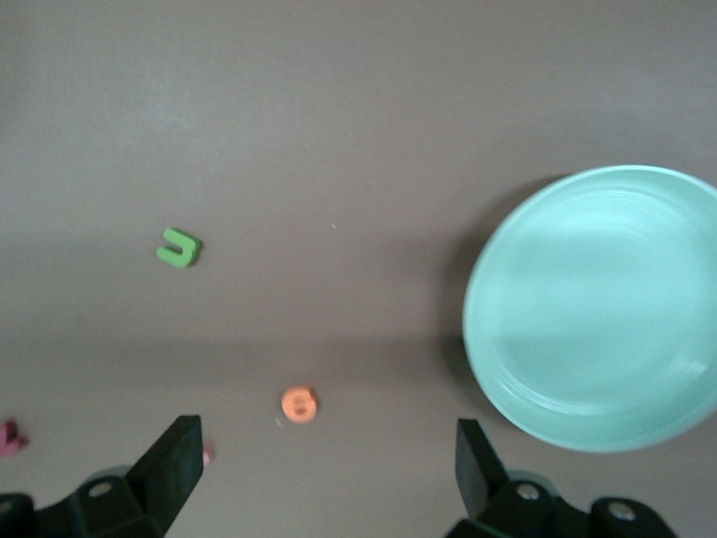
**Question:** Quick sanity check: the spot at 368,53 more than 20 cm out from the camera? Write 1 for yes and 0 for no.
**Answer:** 1

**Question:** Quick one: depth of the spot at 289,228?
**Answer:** 30.6 cm

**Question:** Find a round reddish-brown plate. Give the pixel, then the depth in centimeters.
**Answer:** This image doesn't seem to have a round reddish-brown plate in it.

